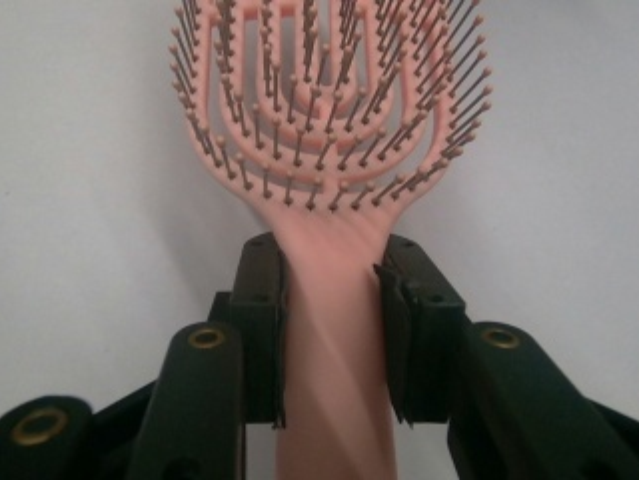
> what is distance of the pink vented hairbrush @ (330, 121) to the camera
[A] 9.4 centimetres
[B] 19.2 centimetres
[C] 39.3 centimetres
[A] 9.4 centimetres
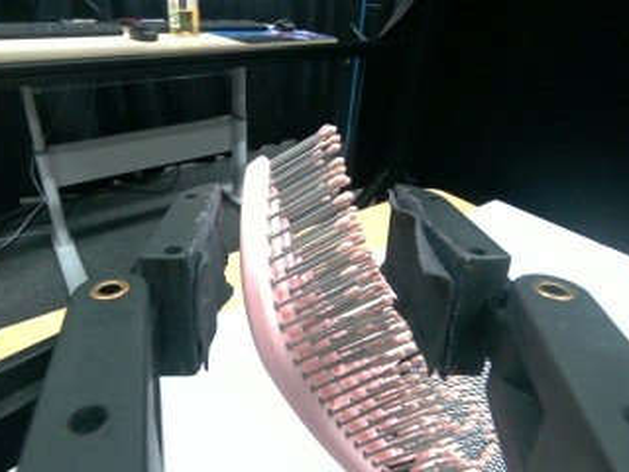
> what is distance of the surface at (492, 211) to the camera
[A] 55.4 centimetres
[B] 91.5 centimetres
[A] 55.4 centimetres
